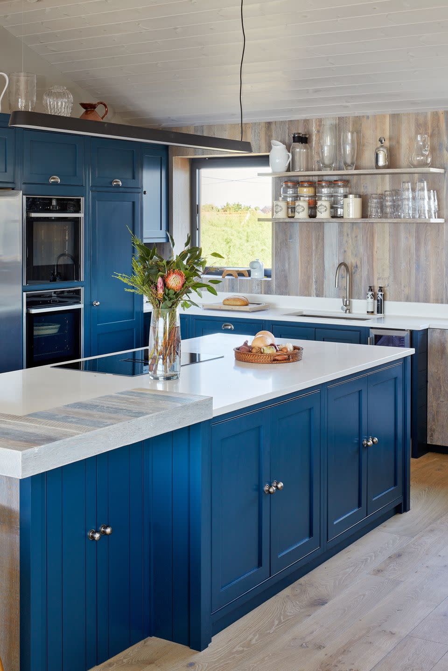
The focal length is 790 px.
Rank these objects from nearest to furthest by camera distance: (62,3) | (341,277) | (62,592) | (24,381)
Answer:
(62,592) < (24,381) < (62,3) < (341,277)

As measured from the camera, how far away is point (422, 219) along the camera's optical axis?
5.36 metres

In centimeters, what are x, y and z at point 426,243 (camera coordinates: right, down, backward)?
(143, -65, -559)

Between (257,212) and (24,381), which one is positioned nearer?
(24,381)

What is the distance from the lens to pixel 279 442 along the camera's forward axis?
3191mm

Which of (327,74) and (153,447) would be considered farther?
(327,74)

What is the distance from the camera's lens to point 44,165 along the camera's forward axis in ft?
17.1

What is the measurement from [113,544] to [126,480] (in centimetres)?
22

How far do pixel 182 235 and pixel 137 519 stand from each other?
424 cm

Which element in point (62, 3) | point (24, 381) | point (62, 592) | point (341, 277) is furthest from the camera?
point (341, 277)

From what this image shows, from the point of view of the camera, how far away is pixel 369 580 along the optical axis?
3.36m

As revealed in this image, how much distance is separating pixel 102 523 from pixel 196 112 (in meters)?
4.28

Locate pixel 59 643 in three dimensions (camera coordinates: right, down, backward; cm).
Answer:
(-51, 95, -244)

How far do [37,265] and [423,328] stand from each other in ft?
8.44

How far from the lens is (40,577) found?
7.67 feet

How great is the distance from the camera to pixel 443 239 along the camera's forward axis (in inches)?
217

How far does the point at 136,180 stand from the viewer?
19.9ft

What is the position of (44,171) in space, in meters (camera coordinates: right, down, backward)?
(-1.18, -1.08, -5.21)

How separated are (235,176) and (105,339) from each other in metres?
1.82

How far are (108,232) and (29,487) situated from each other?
3727 mm

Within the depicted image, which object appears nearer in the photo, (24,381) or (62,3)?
(24,381)

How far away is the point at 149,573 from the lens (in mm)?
2861

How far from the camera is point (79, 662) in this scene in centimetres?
254
